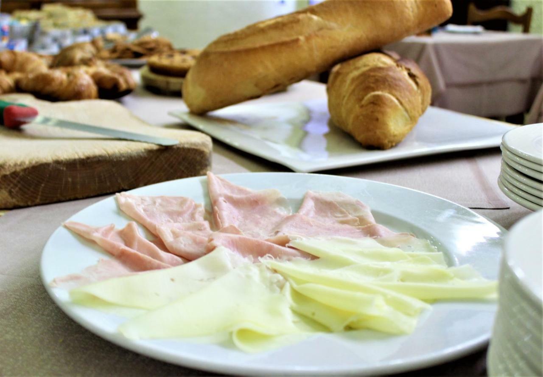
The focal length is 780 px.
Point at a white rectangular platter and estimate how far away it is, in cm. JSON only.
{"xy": [331, 144], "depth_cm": 87.0}
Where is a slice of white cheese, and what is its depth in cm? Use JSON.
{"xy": [225, 311], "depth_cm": 49.4}
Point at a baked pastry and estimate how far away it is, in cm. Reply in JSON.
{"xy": [377, 98], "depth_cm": 83.9}
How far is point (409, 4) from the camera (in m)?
0.956
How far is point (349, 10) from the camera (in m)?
0.951
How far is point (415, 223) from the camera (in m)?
0.625
